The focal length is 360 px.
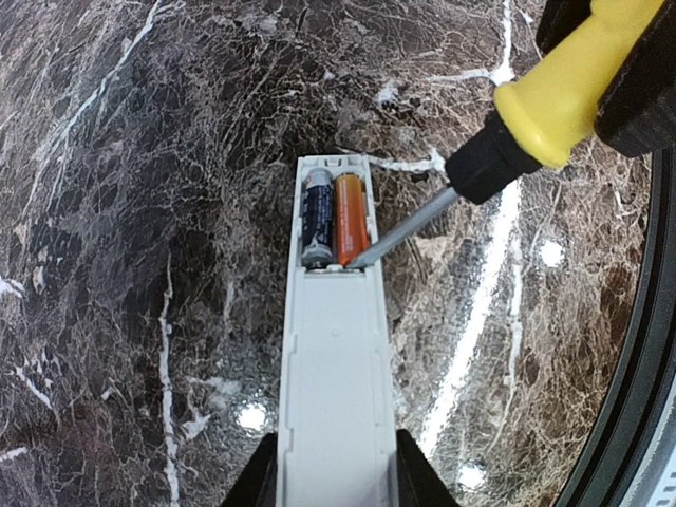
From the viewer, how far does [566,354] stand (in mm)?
151

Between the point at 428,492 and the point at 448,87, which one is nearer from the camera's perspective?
the point at 428,492

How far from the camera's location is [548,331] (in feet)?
0.502

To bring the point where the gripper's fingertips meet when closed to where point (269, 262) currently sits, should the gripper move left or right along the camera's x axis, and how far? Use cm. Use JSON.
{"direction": "left", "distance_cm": 2.9}

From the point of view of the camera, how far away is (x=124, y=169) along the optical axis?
0.563 ft

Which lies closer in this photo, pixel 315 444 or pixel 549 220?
pixel 315 444

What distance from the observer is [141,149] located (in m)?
0.172

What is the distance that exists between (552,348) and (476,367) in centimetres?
4.2

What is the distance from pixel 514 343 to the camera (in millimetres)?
154

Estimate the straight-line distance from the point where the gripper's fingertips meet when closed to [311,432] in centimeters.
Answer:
1.9

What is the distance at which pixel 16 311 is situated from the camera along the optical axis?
0.169 metres

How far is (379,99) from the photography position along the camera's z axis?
0.167m

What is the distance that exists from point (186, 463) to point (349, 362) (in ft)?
0.429

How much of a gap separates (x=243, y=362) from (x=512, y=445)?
0.459 ft

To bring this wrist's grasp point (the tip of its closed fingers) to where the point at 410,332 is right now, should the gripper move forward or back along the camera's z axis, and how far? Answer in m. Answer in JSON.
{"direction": "forward", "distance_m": 0.065}

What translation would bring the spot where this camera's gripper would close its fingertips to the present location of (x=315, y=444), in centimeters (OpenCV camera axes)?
(-0.6, -0.9, -1.5)

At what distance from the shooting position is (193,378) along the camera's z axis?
0.526 ft

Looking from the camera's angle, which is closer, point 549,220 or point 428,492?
point 428,492

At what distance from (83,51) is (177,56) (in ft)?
0.280

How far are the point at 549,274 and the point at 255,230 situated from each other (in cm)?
14.4

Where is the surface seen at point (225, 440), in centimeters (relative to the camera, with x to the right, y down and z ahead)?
(-5.1, 9.1, 15.7)

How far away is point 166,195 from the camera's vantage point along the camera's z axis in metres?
0.169

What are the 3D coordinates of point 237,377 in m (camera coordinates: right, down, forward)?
(-0.043, 0.057, 0.159)

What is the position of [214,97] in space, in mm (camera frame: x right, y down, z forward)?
(-60, -82, 172)

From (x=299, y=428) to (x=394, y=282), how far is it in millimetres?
92
